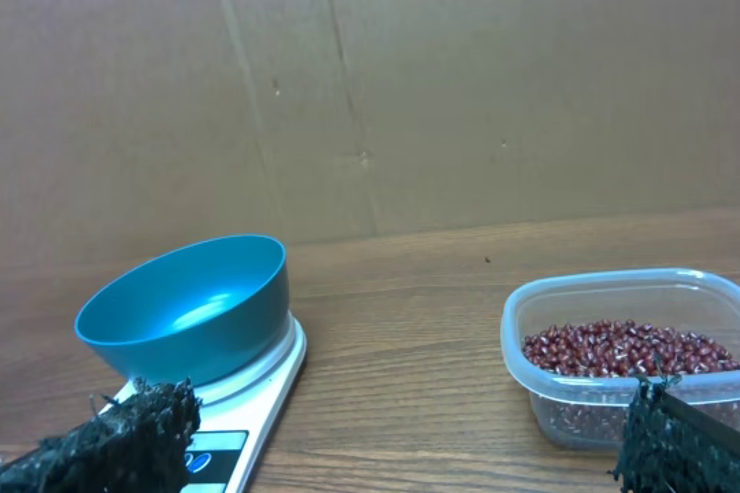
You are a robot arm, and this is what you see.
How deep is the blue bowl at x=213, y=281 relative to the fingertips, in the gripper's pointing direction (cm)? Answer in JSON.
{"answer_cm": 31.7}
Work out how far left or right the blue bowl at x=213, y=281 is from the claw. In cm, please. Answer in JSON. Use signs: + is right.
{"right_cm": -20.4}
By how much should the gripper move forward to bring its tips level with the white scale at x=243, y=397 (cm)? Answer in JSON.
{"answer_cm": 19.4}
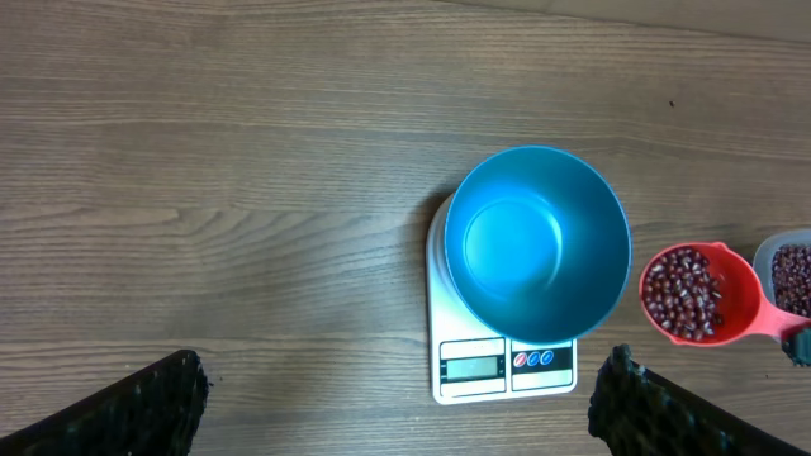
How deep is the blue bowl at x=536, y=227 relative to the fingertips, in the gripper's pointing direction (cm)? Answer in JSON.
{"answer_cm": 30.1}
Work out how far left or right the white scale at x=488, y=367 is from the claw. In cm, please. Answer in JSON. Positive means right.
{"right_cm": 8.1}
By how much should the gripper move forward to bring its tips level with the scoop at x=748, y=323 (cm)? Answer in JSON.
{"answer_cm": 17.4}
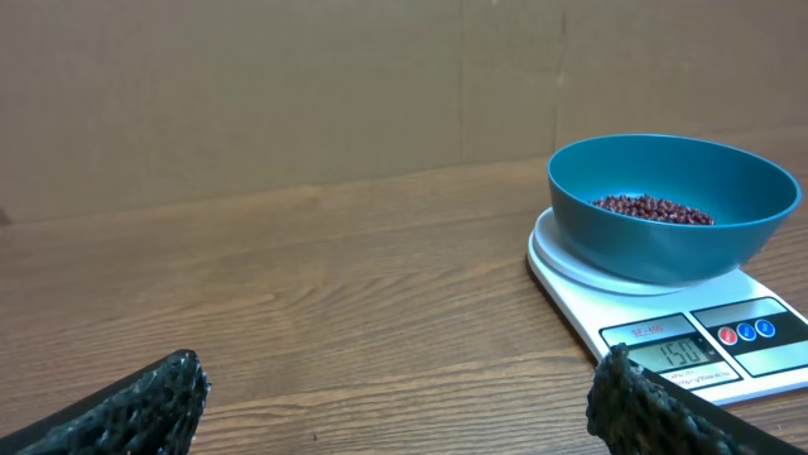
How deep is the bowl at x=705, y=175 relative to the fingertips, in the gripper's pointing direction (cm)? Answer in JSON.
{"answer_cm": 26.8}
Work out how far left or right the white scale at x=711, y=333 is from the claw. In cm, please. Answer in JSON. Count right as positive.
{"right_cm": 21.2}
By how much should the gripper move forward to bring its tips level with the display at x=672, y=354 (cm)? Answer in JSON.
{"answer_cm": 13.6}
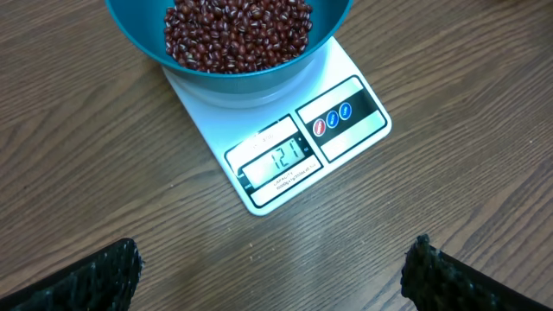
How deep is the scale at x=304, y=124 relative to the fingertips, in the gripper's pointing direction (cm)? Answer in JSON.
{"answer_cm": 16.1}
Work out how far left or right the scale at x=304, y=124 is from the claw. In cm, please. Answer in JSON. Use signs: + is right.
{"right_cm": 2.4}
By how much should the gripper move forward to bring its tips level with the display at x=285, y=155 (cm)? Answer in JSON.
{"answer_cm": 14.5}
